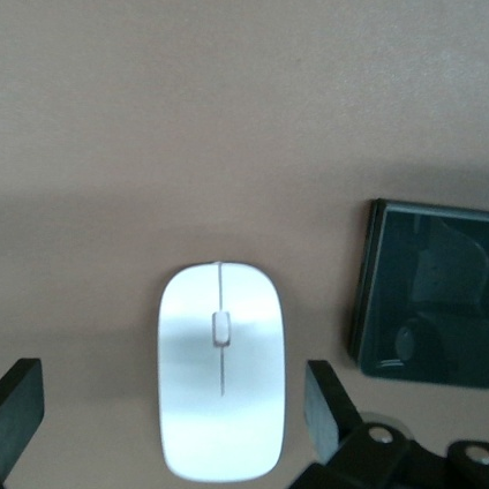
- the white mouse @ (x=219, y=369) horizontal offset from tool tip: 18 mm right
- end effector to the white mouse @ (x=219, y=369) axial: 32 mm
